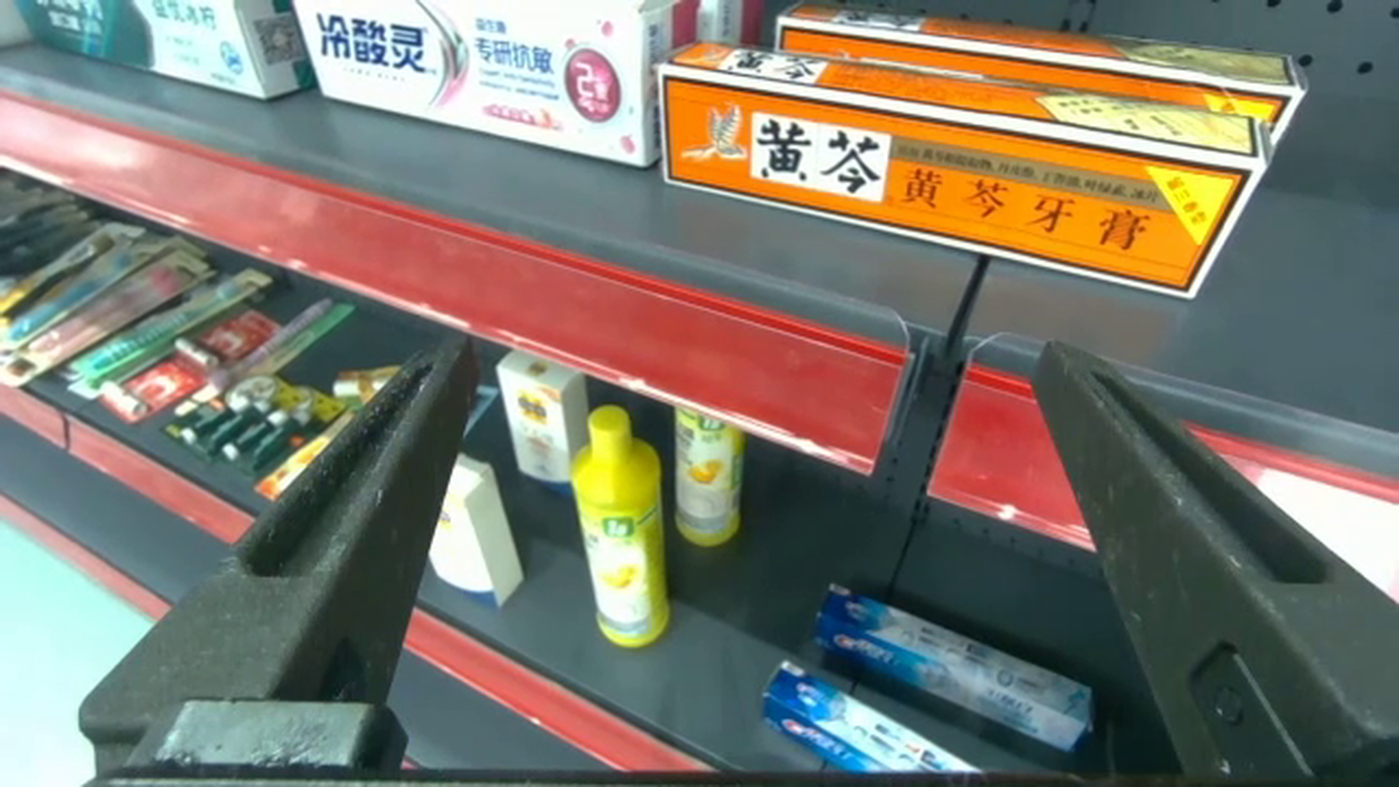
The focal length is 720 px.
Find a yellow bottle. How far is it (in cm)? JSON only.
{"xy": [615, 466], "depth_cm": 46.3}
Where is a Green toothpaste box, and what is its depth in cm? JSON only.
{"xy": [226, 44], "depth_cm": 35.9}
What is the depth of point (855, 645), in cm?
56.4
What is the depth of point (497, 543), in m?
0.581
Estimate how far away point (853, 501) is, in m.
0.679
